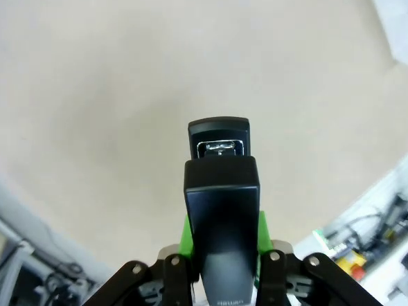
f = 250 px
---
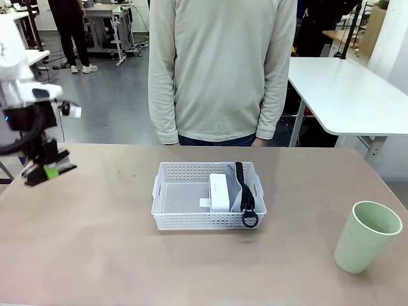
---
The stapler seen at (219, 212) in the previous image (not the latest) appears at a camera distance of 9.3 cm.
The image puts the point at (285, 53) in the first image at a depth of 22.9 cm.
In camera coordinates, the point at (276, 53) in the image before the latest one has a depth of 22.8 cm.
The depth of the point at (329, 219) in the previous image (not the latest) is 35.7 cm.
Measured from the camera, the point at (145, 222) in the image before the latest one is 29.3 cm away.
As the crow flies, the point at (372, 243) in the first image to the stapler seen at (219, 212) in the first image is 86.8 cm.
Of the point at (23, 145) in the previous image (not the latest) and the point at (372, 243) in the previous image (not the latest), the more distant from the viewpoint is the point at (372, 243) in the previous image (not the latest).
